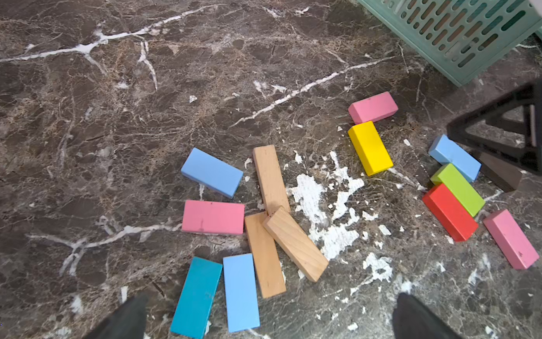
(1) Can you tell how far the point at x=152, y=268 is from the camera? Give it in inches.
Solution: 10.1 in
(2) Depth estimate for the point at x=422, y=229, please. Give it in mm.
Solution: 313 mm
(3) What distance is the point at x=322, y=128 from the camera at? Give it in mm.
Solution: 334 mm
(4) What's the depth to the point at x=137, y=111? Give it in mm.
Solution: 301 mm
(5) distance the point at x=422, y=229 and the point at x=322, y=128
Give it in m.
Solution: 0.165 m
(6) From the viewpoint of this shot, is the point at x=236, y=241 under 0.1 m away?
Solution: No
